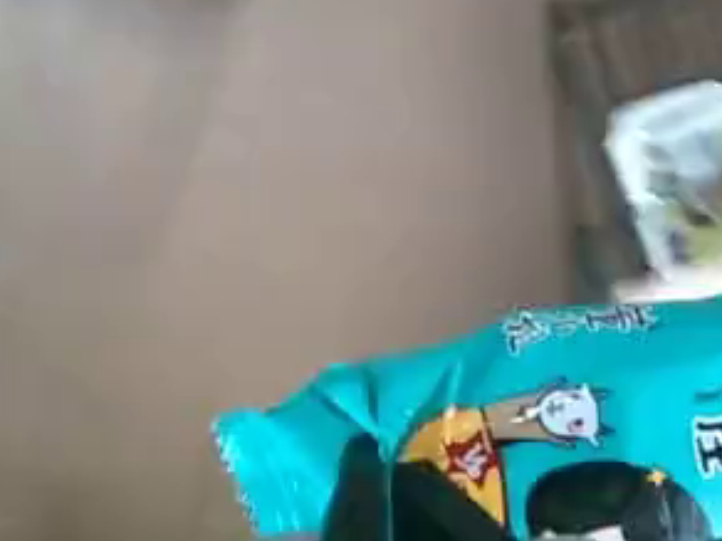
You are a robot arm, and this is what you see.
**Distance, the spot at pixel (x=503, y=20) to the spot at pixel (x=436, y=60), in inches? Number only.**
1.8

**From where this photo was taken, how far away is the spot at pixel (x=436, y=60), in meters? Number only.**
0.548

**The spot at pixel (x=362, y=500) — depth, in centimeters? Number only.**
13.2

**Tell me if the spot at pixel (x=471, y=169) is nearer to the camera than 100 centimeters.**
Yes

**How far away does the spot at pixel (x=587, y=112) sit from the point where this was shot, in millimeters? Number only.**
537

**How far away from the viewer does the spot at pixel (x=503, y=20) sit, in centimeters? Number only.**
52.8

